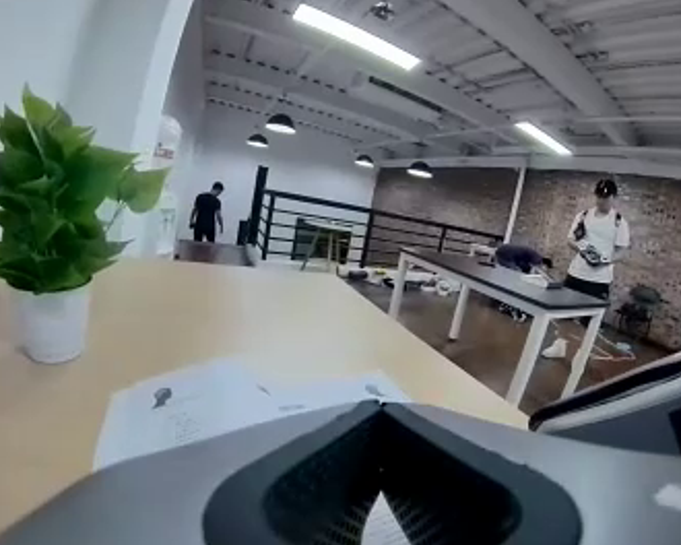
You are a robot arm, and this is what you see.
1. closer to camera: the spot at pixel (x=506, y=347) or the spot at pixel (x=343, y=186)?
The closer one is the spot at pixel (x=506, y=347).
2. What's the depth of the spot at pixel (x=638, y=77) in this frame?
It's 1.90 metres away.
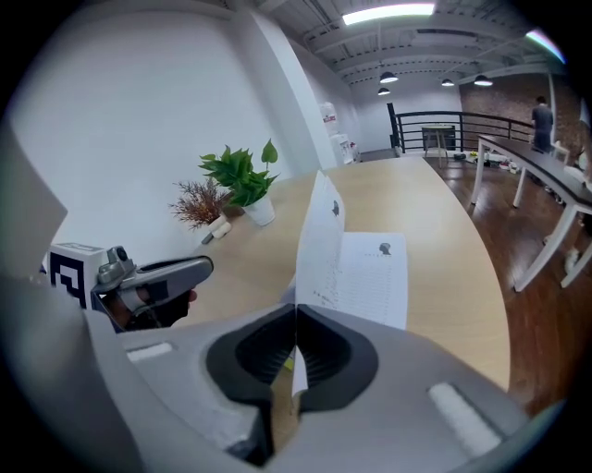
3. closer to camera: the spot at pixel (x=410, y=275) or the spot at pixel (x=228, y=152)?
The closer one is the spot at pixel (x=410, y=275).
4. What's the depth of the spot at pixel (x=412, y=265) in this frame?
It's 0.18 metres away.
